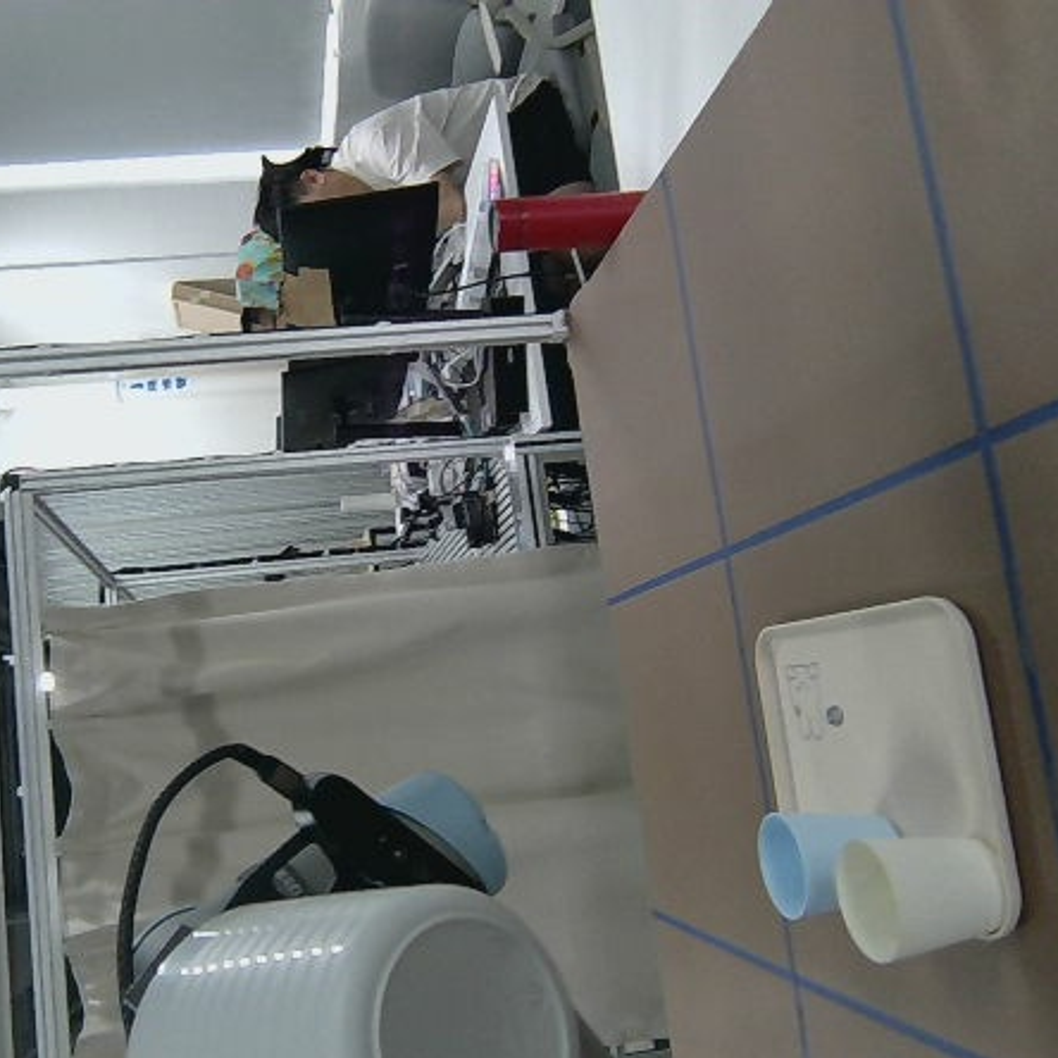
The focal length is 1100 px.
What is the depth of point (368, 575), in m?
2.022
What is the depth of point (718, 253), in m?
1.020
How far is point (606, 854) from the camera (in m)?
1.967
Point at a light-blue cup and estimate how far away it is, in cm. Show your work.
Location: (801, 847)
Edge pixels: (828, 816), (828, 911)
Size in pixels = 911 - 816 = 95 px
Physical size: about 6.6 cm
Depth = focal length * physical size / size in pixels = 1100 * 6.6 / 95 = 76.4 cm
